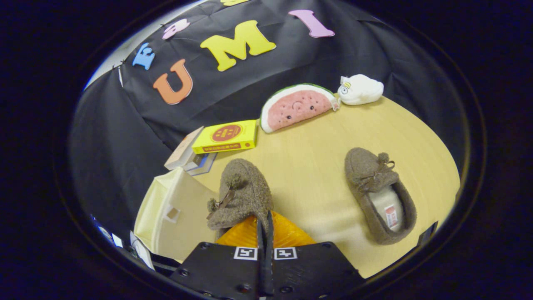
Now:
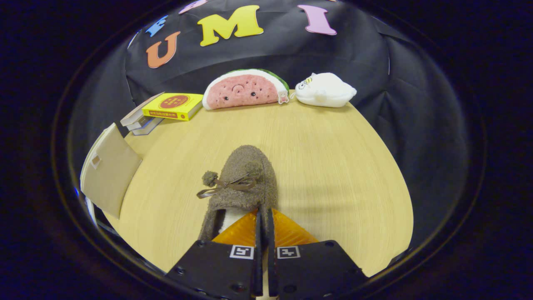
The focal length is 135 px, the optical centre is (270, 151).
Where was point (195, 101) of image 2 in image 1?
[250, 127]
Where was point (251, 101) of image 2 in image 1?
[311, 114]
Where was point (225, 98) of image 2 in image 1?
[288, 117]
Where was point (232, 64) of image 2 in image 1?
[262, 84]
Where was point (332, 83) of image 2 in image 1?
[365, 82]
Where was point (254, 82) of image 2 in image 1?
[309, 97]
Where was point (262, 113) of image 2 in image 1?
[329, 122]
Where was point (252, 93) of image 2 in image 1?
[311, 107]
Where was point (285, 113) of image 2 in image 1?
[343, 117]
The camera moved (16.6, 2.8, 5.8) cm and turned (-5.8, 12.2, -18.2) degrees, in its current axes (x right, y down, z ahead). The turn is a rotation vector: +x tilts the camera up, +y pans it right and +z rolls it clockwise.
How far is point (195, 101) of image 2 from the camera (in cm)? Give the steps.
In image 1: (250, 127)
Lens distortion: too large to triangulate
Depth by eye ≈ 45.2 cm
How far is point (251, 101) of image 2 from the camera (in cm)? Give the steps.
In image 1: (311, 114)
Lens distortion: too large to triangulate
Depth by eye ≈ 41.3 cm
